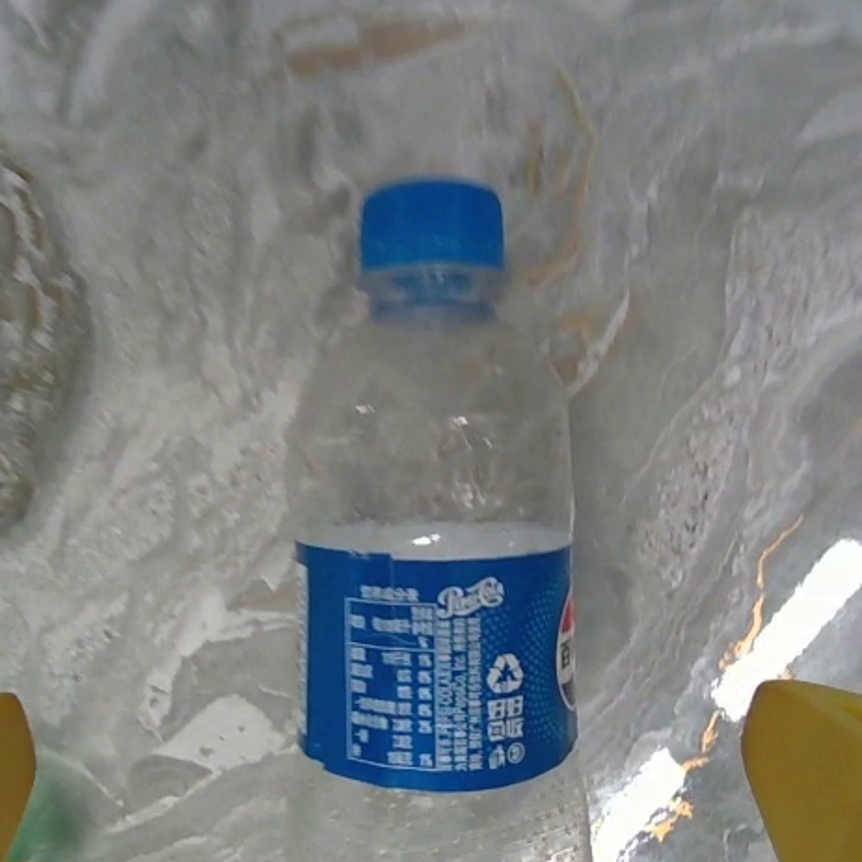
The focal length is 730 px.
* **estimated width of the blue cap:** 16 mm
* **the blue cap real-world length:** 28 mm
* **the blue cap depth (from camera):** 141 mm
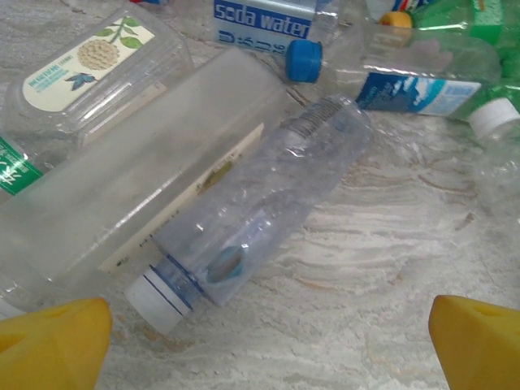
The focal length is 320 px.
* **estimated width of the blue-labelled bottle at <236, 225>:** 50 mm
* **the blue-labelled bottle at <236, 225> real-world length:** 180 mm
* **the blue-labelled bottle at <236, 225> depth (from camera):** 172 mm
